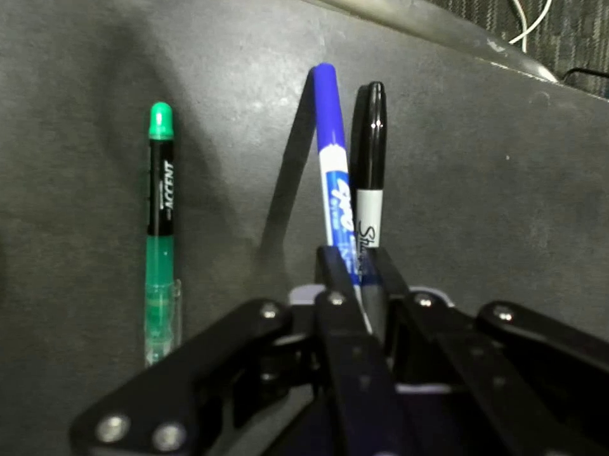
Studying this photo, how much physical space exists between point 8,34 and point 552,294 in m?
0.305

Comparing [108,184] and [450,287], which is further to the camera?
[450,287]

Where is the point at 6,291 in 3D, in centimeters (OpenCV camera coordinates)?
(-12.9, 2.8, 19.2)

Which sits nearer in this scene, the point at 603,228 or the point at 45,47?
the point at 45,47

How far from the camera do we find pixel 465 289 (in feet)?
0.867

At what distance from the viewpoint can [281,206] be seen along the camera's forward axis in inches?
8.81

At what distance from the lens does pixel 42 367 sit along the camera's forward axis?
0.202 metres

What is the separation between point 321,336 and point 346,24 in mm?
166

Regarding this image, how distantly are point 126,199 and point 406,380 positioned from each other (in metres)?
0.140

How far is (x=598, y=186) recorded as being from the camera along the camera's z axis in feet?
0.919

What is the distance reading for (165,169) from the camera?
0.638ft

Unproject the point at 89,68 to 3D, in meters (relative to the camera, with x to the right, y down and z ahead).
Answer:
(-0.090, -0.067, 0.188)

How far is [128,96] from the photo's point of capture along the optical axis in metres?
0.195

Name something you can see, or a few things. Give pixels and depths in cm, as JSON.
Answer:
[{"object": "black marker", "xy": [371, 151], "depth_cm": 22.1}, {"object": "green marker", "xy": [160, 235], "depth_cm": 19.8}, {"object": "blue marker", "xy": [334, 158], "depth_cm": 18.4}]

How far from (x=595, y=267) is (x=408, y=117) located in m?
0.154

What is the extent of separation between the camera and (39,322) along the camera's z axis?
199mm

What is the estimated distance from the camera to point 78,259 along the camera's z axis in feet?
0.654

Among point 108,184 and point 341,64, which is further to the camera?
point 341,64
